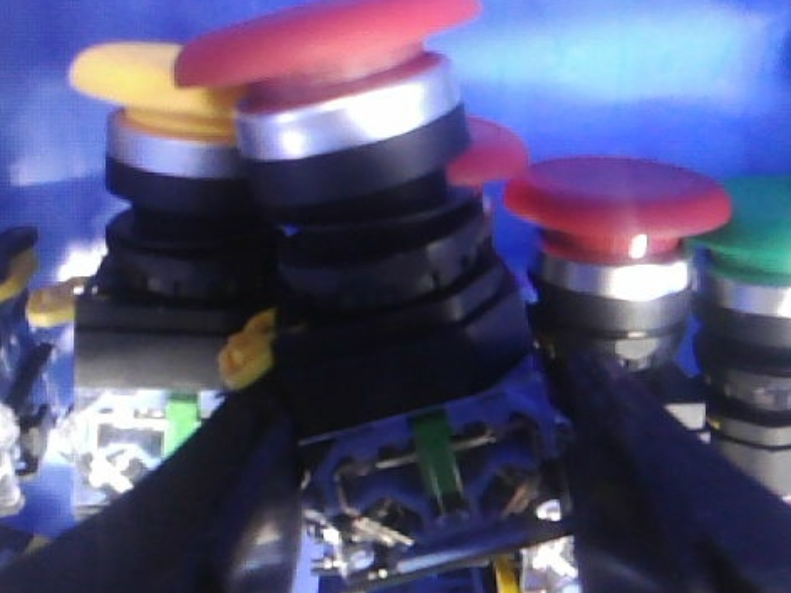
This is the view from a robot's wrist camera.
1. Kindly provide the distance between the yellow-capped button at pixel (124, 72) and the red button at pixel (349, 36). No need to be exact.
roughly 40 mm
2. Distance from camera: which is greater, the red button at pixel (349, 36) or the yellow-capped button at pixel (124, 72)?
The yellow-capped button, it's more distant.
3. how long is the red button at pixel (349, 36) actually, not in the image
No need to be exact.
I'd guess 38 mm.
